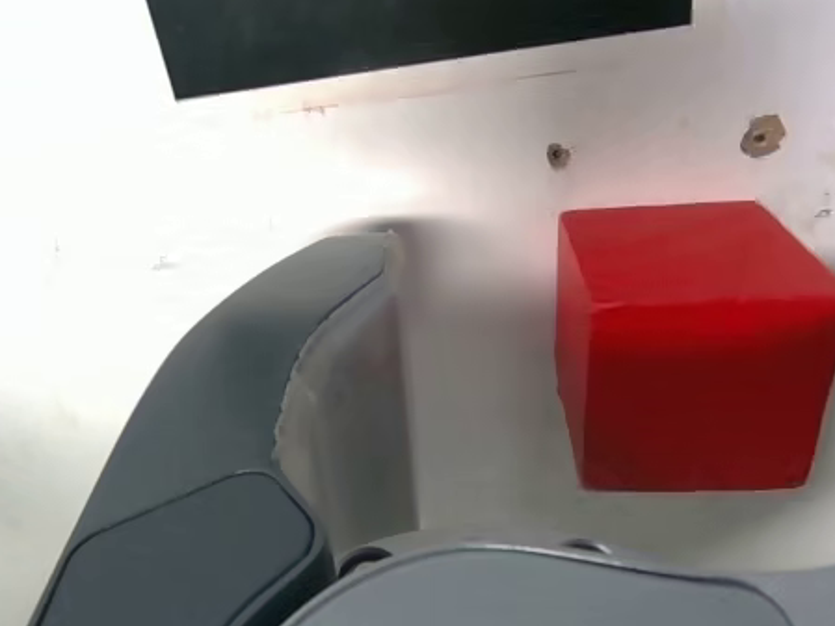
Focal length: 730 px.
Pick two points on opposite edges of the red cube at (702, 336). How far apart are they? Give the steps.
Actual size ≈ 5.4 cm
Opposite edges: (702, 205), (702, 489)
Apparent size = 489 - 205 = 284 px
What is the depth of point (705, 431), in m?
0.123
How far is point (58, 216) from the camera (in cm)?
15.7
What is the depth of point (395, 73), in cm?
13.6
